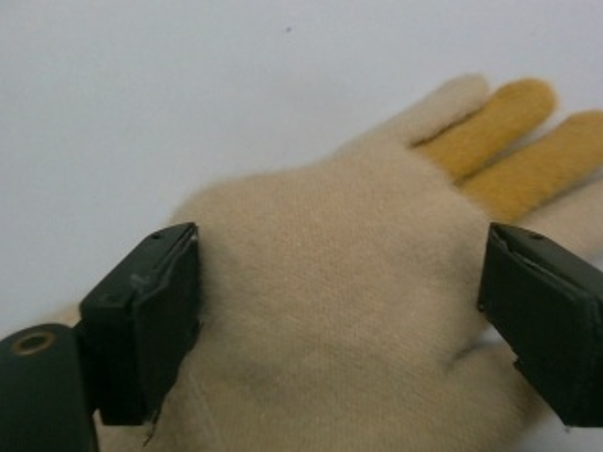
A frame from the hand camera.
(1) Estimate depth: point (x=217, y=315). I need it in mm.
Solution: It's roughly 86mm from the lens.
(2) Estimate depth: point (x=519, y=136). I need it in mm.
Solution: It's roughly 122mm from the lens.
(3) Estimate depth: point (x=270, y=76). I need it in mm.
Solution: It's roughly 167mm from the lens.
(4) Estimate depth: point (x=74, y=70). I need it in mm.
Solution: It's roughly 175mm from the lens.
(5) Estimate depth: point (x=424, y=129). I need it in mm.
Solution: It's roughly 113mm from the lens.
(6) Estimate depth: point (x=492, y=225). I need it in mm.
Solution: It's roughly 88mm from the lens.
